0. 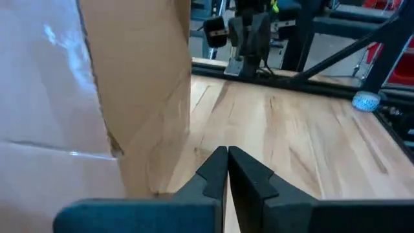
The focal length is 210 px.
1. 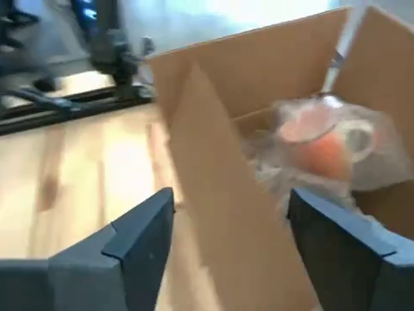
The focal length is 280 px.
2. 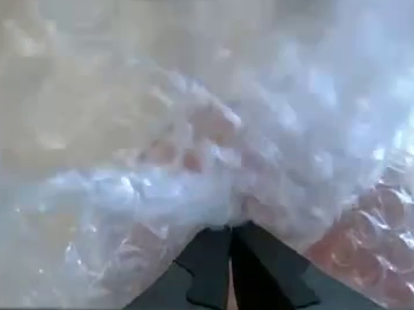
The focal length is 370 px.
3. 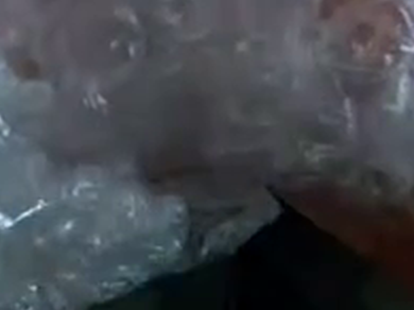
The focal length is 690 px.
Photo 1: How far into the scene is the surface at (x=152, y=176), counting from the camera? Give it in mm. 505 millimeters.
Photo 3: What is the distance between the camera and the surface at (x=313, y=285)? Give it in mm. It's 73 millimeters away.
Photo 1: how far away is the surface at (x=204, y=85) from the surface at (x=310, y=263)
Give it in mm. Around 213 millimeters, point to point.
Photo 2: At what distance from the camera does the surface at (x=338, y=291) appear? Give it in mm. The depth is 62 millimeters.
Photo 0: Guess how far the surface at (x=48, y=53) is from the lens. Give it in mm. That's 122 millimeters.
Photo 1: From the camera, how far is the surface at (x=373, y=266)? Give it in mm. That's 60 millimeters.
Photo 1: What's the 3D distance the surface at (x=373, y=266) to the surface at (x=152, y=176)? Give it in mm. Straight line: 465 millimeters.
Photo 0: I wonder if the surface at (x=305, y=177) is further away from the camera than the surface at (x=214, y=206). Yep.
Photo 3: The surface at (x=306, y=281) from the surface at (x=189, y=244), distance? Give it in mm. roughly 14 millimeters
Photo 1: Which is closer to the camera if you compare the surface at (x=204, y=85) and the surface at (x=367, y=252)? Closer: the surface at (x=367, y=252)
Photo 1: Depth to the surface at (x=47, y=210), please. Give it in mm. I'd estimate 487 millimeters.
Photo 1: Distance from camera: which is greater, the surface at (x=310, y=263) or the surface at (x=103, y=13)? The surface at (x=103, y=13) is the more distant one.
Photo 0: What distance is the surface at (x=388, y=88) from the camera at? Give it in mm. Roughly 676 millimeters.
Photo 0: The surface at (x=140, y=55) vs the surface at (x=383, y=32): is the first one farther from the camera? Nope.
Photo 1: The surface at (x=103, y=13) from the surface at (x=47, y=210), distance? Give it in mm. Straight line: 352 millimeters.
